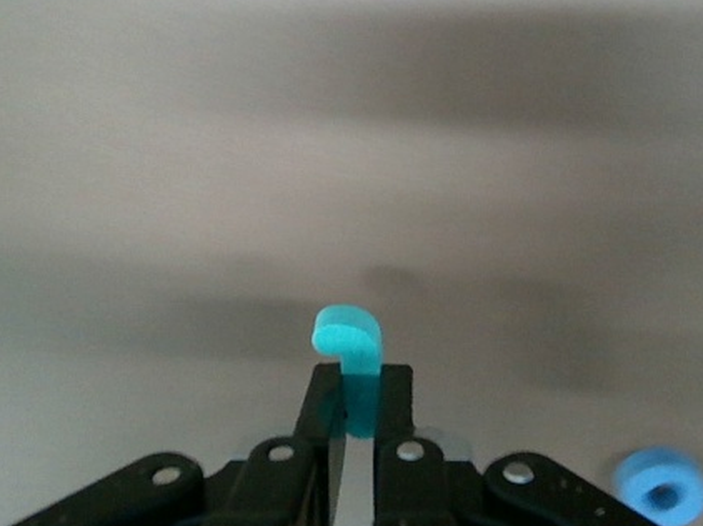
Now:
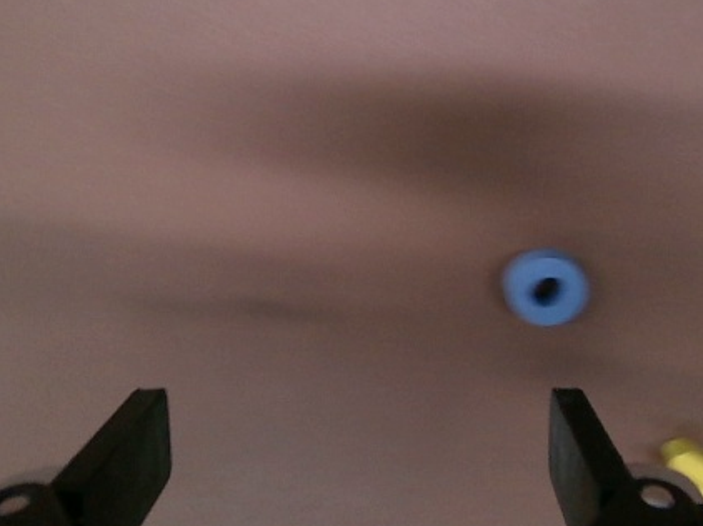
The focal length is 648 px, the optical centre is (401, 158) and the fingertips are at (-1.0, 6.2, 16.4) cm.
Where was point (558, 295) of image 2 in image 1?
[676, 500]
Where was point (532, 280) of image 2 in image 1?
[646, 489]
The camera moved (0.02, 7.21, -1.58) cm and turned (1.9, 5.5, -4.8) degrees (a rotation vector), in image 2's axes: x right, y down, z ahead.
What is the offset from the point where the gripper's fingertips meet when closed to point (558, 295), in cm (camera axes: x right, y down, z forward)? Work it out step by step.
Match in image 1: (676, 500)
Lens distortion: small
With the camera's turn undone = (676, 500) rotated by (-1.9, -5.5, 4.8) degrees = (580, 535)
Disparity in y = 535 - 295 = 240 px
Pixels from centre = 535 - 158 = 377 px
Depth = (focal length × move down - pixels from centre × move ahead) / disparity = (648 × 7.21 - 377 × (-1.58)) / 240 = (4672.08 - (-595.66)) / 240 = 5267.74 / 240 = 21.9 cm
Right of the camera = (x - centre x) × depth / focal length = (558 - 401) × 21.9 / 648 = 5.3 cm
Down from the camera = (y - centre y) × depth / focal length = (295 - 158) × 21.9 / 648 = 4.6 cm
Offset = (right, down, depth) - fingertips = (5.3, 4.6, 21.9) - (-1.0, 6.2, 16.4) = (6.3, -1.6, 5.5) cm
Between the fingers? no
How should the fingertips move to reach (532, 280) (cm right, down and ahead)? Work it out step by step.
Match in image 1: (646, 489)
Lens distortion: small
With the camera's turn undone = (646, 489) rotated by (-1.9, -5.5, 4.8) degrees = (552, 523)
Disparity in y = 523 - 280 = 243 px
Pixels from centre = 523 - 158 = 365 px
Depth = (focal length × move down - pixels from centre × move ahead) / disparity = (648 × 7.21 - 365 × (-1.58)) / 243 = (4672.08 - (-576.7)) / 243 = 5248.78 / 243 = 21.6 cm
Right of the camera = (x - centre x) × depth / focal length = (532 - 401) × 21.6 / 648 = 4.4 cm
Down from the camera = (y - centre y) × depth / focal length = (280 - 158) × 21.6 / 648 = 4.1 cm
Offset = (right, down, depth) - fingertips = (4.4, 4.1, 21.6) - (-1.0, 6.2, 16.4) = (5.4, -2.1, 5.2) cm
Between the fingers? no
